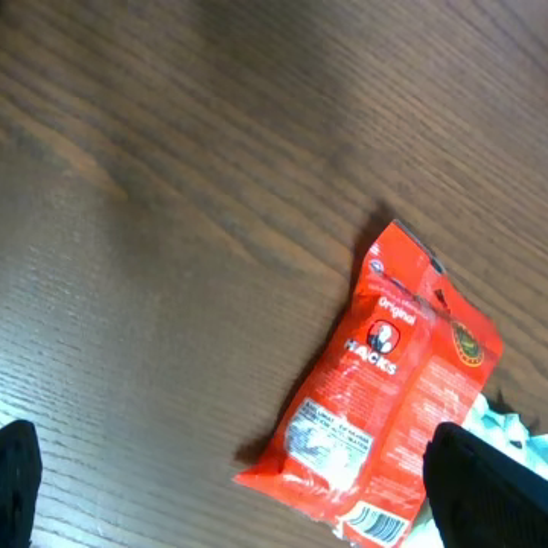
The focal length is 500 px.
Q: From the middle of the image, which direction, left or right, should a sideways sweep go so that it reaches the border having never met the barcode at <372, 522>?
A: left
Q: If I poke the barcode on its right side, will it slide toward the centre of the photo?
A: yes
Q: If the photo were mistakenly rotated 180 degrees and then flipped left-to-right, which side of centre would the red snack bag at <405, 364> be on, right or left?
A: right
